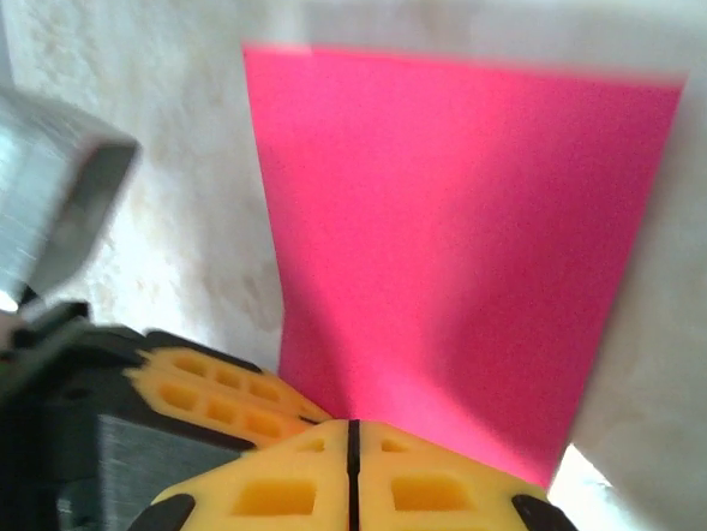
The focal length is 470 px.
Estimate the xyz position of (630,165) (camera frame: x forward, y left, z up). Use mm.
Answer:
(76, -45, 16)

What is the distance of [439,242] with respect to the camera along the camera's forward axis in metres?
0.108

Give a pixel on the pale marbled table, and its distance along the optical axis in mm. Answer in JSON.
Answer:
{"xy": [148, 81], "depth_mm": 224}

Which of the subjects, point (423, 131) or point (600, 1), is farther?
point (423, 131)

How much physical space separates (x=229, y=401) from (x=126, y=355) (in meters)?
0.032

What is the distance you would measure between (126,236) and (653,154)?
0.918 feet

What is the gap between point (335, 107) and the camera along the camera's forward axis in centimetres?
12.7

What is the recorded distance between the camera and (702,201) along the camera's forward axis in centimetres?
7.0

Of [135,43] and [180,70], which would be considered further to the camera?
[135,43]

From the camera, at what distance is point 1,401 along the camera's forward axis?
99 mm

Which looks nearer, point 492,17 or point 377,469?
point 377,469

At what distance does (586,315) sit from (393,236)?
49 millimetres

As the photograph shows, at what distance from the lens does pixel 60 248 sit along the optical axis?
111 mm

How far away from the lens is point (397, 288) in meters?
0.120

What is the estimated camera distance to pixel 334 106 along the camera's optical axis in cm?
12.8

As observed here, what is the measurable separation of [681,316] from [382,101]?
0.253ft

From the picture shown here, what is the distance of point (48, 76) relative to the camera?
1.264 ft

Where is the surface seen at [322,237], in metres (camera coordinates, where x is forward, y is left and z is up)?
(0.140, 0.009, 0.008)
